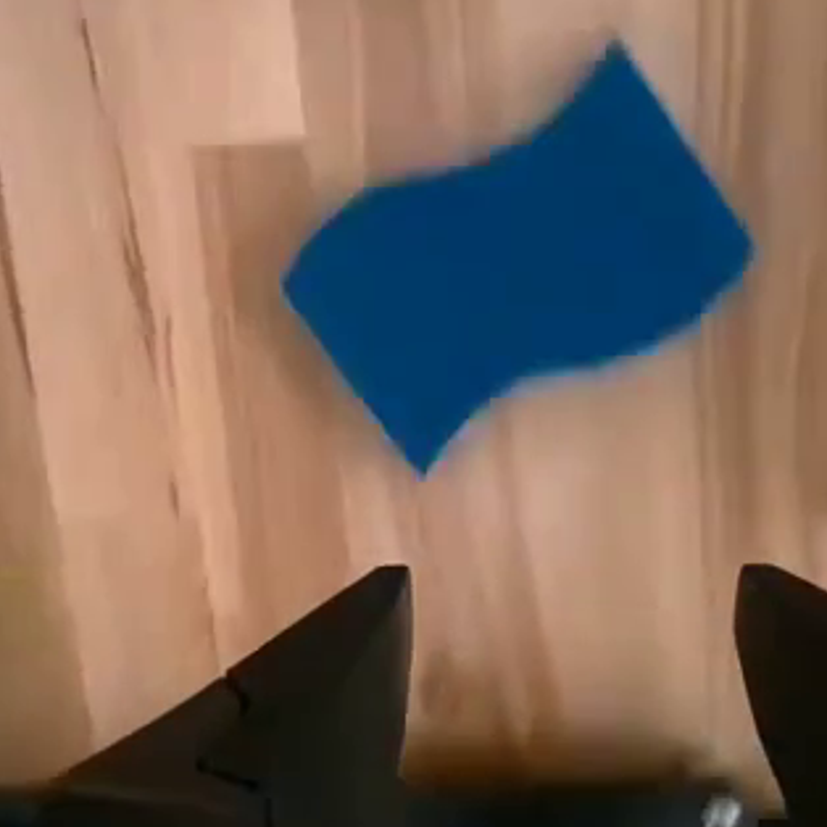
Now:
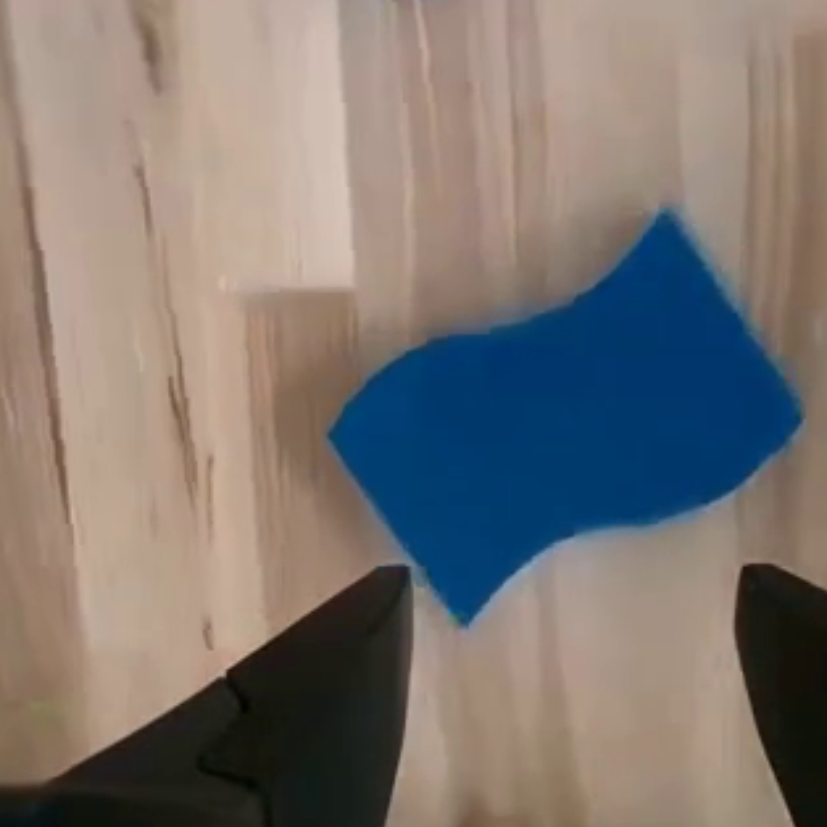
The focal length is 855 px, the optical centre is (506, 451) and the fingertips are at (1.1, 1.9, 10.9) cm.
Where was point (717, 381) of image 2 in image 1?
[666, 214]
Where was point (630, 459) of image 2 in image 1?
[580, 295]
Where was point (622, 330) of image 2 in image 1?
[572, 166]
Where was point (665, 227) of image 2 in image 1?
[616, 59]
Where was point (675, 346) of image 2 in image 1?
[624, 180]
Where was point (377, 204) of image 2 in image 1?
[324, 53]
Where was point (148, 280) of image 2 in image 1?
[96, 135]
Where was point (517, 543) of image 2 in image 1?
[470, 388]
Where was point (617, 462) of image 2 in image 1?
[566, 298]
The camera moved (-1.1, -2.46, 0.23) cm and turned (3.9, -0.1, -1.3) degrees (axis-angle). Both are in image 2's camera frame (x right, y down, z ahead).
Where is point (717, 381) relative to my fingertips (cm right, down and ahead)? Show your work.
Match in image 1: (666, 214)
Lens distortion: small
Corrected for the turn = (666, 214) rotated by (-3.9, 0.1, 1.3) degrees = (670, 279)
Shift in y = 279 - 381 = -102 px
Pixels from centre = 279 - 451 = -172 px
Depth = (focal length · move down - pixels from centre · move ahead) / shift = (855 · (-2.46) - (-172) · 0.23) / (-102) = (-2103.3 - (-39.56)) / (-102) = -2063.74 / (-102) = 20.2 cm
Right of the camera = (x - centre x) · depth / focal length = (717 - 506) · 20.2 / 855 = 5.0 cm
Down from the camera = (y - centre y) · depth / focal length = (381 - 451) · 20.2 / 855 = -1.7 cm
From the fingertips = (right, down, depth) - fingertips = (5.0, -1.7, 20.2) - (1.1, 1.9, 10.9) = (3.9, -3.6, 9.3) cm
Between the fingers? no
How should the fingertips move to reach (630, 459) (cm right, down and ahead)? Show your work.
Match in image 1: (580, 295)
Lens distortion: small
Corrected for the turn = (580, 295) rotated by (-3.9, 0.1, 1.3) degrees = (584, 356)
Shift in y = 356 - 459 = -103 px
Pixels from centre = 356 - 451 = -95 px
Depth = (focal length · move down - pixels from centre · move ahead) / shift = (855 · (-2.46) - (-95) · 0.23) / (-103) = (-2103.3 - (-21.85)) / (-103) = -2081.45 / (-103) = 20.2 cm
Right of the camera = (x - centre x) · depth / focal length = (630 - 506) · 20.2 / 855 = 2.9 cm
Down from the camera = (y - centre y) · depth / focal length = (459 - 451) · 20.2 / 855 = 0.2 cm
From the fingertips = (right, down, depth) - fingertips = (2.9, 0.2, 20.2) - (1.1, 1.9, 10.9) = (1.8, -1.7, 9.3) cm
Between the fingers? no
